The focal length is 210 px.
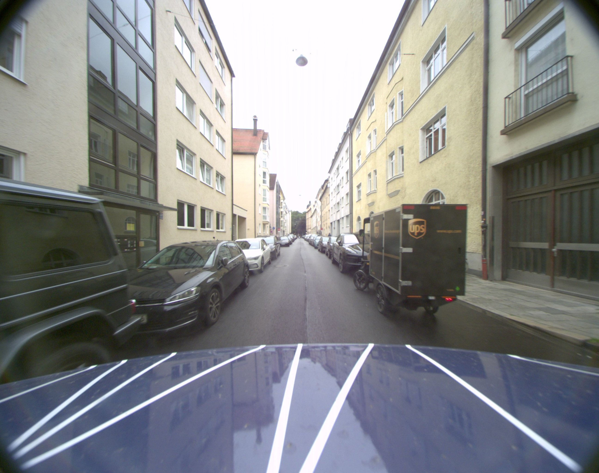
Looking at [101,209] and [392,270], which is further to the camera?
[101,209]

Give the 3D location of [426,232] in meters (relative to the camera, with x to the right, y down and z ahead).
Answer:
(1.81, -0.10, 3.03)

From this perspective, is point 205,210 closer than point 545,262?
No

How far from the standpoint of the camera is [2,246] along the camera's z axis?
7.20 metres

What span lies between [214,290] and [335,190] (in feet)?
108

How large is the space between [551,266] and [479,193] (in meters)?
2.75

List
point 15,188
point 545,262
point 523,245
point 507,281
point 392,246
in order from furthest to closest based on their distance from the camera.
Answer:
point 507,281
point 523,245
point 545,262
point 15,188
point 392,246

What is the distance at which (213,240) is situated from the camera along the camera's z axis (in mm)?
12005

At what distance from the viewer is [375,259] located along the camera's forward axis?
165 inches

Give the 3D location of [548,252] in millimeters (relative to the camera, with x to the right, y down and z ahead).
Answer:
(6266, 338, 5322)

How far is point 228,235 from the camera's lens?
16.4m

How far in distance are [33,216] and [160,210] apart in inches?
267

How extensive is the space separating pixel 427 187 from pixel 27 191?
12824 millimetres

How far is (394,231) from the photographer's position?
3.26 metres

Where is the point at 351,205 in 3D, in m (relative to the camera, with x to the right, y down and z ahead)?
(5.82, -3.86, 24.24)

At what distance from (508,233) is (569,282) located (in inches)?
73.7

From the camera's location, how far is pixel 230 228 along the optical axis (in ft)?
54.8

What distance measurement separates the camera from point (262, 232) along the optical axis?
104ft

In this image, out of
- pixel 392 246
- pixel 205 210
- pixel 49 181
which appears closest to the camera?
pixel 392 246

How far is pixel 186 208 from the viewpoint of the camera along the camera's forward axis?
1057 centimetres

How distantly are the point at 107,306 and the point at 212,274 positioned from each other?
2.13 meters

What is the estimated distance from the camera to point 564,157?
503 cm

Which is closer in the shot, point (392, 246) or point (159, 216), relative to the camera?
point (392, 246)
